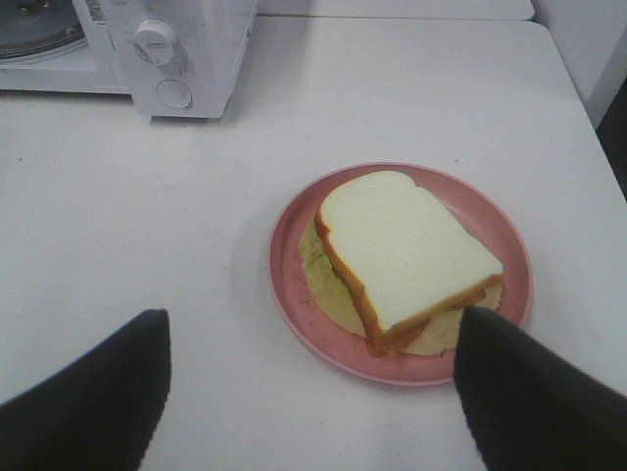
Q1. Should the hand be moved left or right to match up with the sandwich at (402, 257)?
A1. right

Q2. In gripper-forward terms, how far away is the sandwich at (402, 257) from the tips (inches)? Digits only.
A2. 8.8

Q3. Is the round pink plate at (295, 285) inside 16 in of the manipulator's finger tips? (Y/N)
A3. Y.

